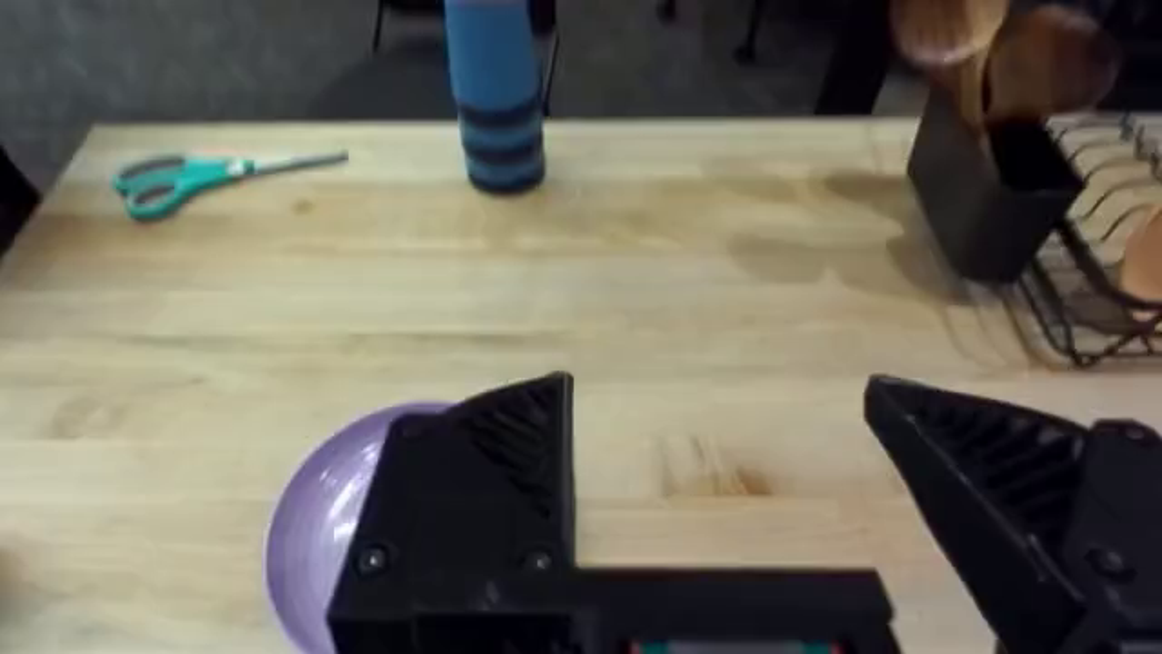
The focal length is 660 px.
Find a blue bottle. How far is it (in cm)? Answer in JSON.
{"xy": [494, 91], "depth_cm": 55.3}
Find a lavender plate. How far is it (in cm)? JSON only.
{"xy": [334, 520], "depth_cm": 43.1}
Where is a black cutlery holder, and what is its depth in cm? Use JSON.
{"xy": [990, 173], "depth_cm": 44.9}
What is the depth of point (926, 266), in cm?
56.9
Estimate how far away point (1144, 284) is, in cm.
48.6
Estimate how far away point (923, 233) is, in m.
0.593
